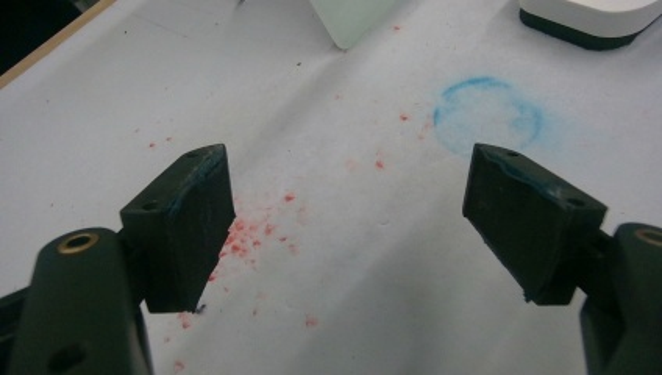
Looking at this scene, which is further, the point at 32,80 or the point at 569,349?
the point at 32,80

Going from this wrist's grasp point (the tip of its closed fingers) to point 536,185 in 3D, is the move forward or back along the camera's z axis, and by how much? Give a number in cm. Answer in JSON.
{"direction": "back", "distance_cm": 2.7}

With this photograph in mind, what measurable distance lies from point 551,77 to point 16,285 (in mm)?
302

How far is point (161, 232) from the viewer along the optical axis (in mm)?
73

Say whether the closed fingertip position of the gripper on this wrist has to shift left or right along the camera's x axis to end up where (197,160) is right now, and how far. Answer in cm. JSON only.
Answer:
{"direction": "left", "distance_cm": 4.3}

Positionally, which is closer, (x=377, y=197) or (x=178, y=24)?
(x=377, y=197)

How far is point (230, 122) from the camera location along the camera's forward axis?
0.681ft

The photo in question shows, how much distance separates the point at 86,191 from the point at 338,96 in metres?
0.169

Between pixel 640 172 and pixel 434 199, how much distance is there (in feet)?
0.248

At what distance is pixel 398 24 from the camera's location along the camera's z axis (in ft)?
0.685

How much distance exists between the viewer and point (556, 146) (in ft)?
0.464

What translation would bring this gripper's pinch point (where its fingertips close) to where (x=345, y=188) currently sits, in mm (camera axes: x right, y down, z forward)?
(2, 5, 53)

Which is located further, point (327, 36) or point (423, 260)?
point (327, 36)

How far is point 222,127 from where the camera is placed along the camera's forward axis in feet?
0.679

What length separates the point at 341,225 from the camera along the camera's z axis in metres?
0.152

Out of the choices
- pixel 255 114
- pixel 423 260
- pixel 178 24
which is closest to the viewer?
pixel 423 260

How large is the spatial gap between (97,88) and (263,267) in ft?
0.772

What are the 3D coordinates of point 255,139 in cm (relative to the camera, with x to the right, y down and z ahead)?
(-4.3, -2.7, 19.4)

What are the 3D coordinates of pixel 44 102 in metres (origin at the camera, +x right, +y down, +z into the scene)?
(-0.247, -0.074, 0.289)

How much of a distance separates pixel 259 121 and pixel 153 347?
127 mm

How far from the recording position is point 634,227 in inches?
2.86

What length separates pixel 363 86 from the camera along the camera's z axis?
191mm

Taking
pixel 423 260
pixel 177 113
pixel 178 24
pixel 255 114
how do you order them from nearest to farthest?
pixel 423 260
pixel 255 114
pixel 177 113
pixel 178 24

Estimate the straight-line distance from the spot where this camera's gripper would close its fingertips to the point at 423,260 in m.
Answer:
0.053

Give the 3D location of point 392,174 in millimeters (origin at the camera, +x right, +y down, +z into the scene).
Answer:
(28, -6, 157)

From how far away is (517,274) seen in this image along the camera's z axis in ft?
0.288

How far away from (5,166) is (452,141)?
31.8cm
